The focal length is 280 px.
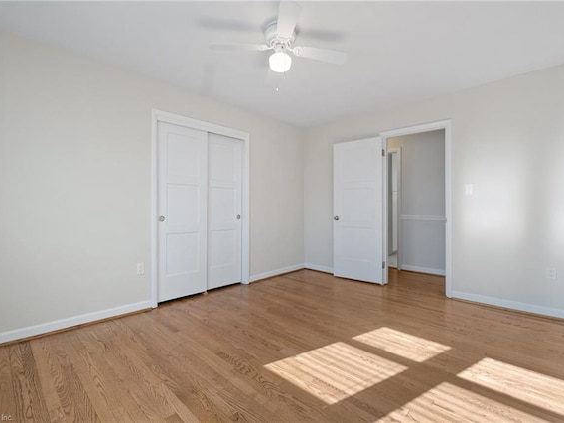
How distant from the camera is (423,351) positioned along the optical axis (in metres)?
2.09

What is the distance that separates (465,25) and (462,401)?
265 centimetres

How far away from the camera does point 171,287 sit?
3.35 m

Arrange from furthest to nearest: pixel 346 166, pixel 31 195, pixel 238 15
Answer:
1. pixel 346 166
2. pixel 31 195
3. pixel 238 15

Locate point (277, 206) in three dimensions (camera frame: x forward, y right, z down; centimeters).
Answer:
(461, -6, -9)

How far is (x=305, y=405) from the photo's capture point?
61.0 inches

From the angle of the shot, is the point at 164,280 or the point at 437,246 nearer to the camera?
the point at 164,280

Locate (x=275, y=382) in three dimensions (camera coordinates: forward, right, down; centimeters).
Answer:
(176, -4, 109)

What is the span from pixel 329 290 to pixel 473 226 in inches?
76.6

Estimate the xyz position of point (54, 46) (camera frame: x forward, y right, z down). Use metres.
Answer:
(2.58, -2.03, -1.48)

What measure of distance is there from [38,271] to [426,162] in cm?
531

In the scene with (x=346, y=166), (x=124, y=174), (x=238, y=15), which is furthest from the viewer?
(x=346, y=166)

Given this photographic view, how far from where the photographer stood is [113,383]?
5.92 feet

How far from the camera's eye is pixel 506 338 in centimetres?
225

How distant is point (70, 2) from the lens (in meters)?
2.03

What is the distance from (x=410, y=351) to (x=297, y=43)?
2.74 m

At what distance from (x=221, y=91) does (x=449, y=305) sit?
3.71m

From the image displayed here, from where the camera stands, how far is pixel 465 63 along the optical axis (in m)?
2.65

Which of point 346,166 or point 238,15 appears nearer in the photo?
point 238,15

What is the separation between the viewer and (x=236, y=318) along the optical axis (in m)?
2.83

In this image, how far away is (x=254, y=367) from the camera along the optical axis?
6.34 feet

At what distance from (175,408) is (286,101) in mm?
3455
